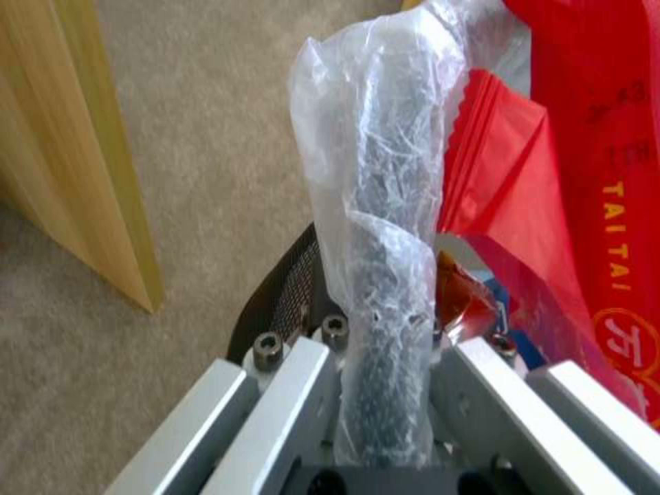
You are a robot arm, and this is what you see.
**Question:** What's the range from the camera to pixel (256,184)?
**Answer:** About 0.642 m.

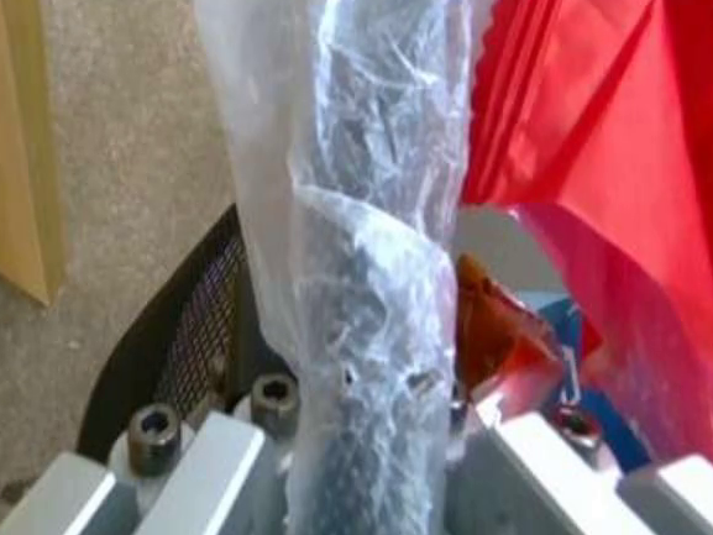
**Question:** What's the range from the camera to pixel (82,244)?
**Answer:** About 0.457 m.

